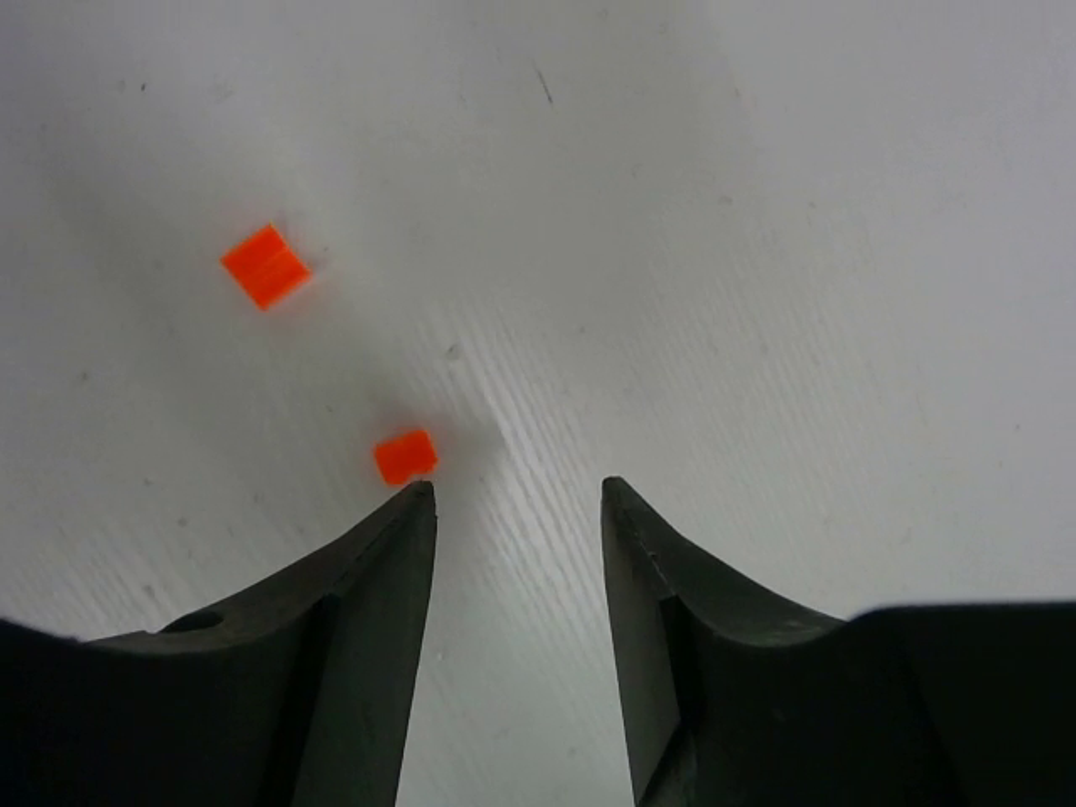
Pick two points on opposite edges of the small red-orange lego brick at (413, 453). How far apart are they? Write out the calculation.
Real span ≈ 1.6 cm
Opposite edges: (380, 468), (433, 446)
Span in pixels = √((433 − 380)² + (468 − 446)²) = 57 px
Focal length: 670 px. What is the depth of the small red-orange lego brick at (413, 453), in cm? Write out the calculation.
Depth = focal length × real span ÷ span in pixels = 670 × 1.6 ÷ 57 = 18.8 cm
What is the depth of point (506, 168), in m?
0.192
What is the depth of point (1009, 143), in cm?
24.6
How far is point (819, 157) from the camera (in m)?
0.222
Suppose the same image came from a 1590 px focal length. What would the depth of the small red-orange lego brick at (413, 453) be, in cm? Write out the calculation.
Depth = focal length × real span ÷ span in pixels = 1590 × 1.6 ÷ 57 = 44.6 cm
